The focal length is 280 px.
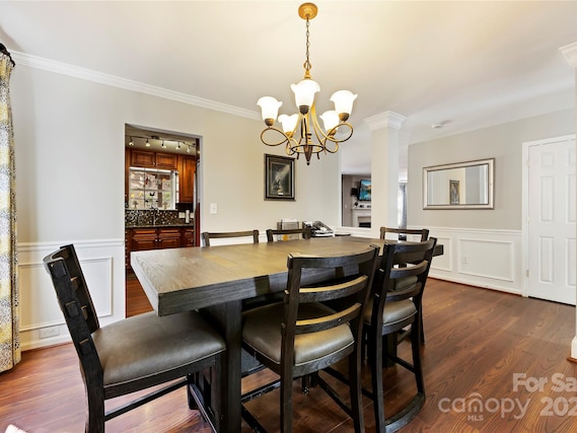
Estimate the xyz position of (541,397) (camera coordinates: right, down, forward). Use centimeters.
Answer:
(153, 109, 167)

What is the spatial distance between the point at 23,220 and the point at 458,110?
4.43 m

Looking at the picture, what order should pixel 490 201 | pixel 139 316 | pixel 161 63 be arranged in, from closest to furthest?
pixel 139 316 → pixel 161 63 → pixel 490 201

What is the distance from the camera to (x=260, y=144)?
11.7 feet

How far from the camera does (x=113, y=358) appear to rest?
3.41ft

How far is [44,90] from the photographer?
2.34 m

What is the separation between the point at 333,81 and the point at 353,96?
0.89 m

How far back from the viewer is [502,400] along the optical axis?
1.64 metres

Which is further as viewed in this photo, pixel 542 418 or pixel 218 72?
pixel 218 72

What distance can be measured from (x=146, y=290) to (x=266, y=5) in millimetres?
1680

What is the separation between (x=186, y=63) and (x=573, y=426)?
11.2 ft

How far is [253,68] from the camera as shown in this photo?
2.38m

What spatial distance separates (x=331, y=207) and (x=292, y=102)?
1817 mm

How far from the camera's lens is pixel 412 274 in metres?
1.38

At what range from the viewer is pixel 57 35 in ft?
6.52

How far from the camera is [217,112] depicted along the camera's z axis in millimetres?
3214

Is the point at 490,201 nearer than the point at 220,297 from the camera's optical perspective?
No

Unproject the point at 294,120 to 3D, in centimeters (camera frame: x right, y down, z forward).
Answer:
(4, -69, 200)

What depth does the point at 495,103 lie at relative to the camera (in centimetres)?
309

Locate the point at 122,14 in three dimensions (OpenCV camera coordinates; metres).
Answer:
(-1.03, -1.25, 1.76)

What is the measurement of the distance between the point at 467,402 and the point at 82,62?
368cm

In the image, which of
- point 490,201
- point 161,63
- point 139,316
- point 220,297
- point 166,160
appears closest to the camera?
point 220,297

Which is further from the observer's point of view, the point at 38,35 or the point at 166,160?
the point at 166,160
